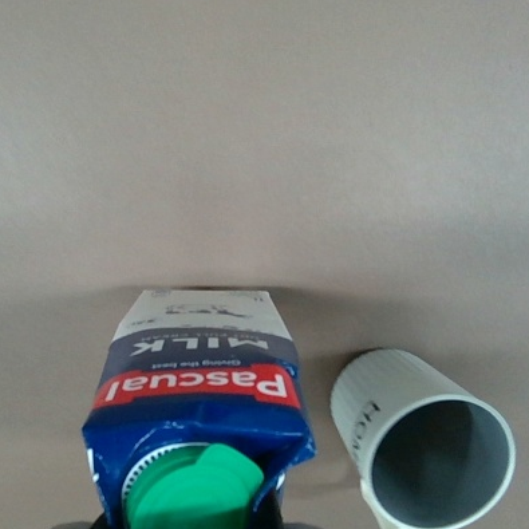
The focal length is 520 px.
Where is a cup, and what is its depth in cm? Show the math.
Position in the image: (383, 397)
Endpoints: (378, 350), (468, 523)
Size in pixels = √((468 - 378)² + (523 - 350)²) = 195 px
Real size ≈ 11.7 cm
Distance = focal length · real size / size in pixels = 520 · 11.7 / 195 = 31.2 cm
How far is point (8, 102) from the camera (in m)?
0.311
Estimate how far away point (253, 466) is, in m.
0.119
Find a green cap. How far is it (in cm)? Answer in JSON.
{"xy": [188, 500], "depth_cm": 11.5}
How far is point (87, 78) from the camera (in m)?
0.310
